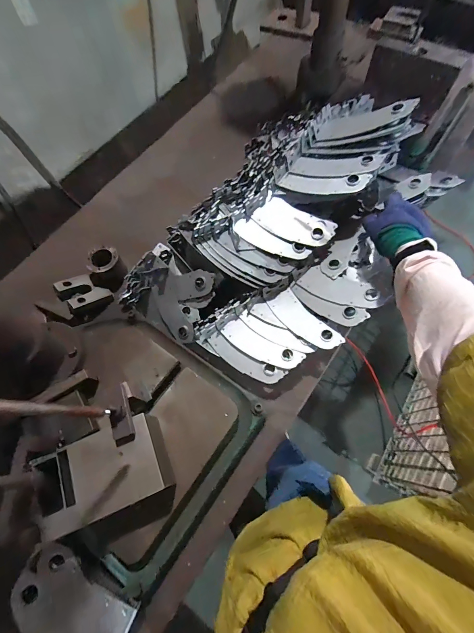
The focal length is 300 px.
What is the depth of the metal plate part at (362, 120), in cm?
62.4
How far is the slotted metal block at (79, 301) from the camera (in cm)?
72.6
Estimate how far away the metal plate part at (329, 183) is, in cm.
61.4
